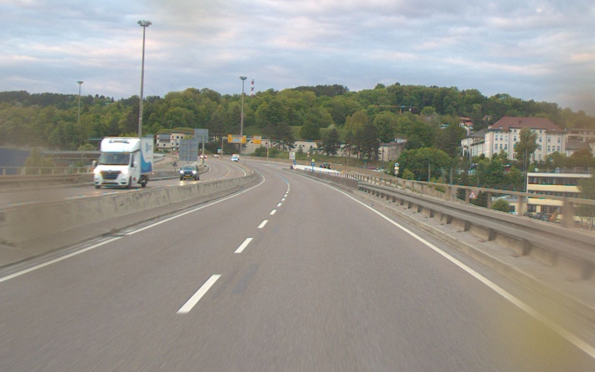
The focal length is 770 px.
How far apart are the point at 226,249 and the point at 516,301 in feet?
23.2

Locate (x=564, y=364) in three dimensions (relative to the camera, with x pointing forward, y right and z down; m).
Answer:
(6.21, 2.18, 1.38)

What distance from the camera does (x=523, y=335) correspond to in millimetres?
7230

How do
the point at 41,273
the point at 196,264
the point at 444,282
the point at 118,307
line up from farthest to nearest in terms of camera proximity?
1. the point at 196,264
2. the point at 41,273
3. the point at 444,282
4. the point at 118,307

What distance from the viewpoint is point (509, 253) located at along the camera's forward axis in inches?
506

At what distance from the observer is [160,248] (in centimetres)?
1512

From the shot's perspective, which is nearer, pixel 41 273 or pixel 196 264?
pixel 41 273

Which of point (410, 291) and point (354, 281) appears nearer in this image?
point (410, 291)

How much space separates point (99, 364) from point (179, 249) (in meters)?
8.61

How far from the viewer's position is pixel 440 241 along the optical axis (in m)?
16.9

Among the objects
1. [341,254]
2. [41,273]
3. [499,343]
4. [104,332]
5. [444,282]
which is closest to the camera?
[499,343]

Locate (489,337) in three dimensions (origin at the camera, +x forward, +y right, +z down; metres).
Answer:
(7.13, 1.79, 1.35)

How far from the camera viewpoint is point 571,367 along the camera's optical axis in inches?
241

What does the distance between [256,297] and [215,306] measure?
724 millimetres

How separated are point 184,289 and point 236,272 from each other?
1748 mm

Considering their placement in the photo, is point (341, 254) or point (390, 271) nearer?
point (390, 271)

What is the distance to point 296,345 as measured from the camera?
6.97 metres

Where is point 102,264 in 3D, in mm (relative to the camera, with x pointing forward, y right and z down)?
(12689, -3120, 1197)

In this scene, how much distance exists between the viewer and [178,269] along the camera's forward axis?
12064mm

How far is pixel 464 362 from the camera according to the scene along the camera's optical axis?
624cm

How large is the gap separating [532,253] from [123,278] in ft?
20.9

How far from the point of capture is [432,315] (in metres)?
8.34

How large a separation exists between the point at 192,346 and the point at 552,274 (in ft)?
18.2
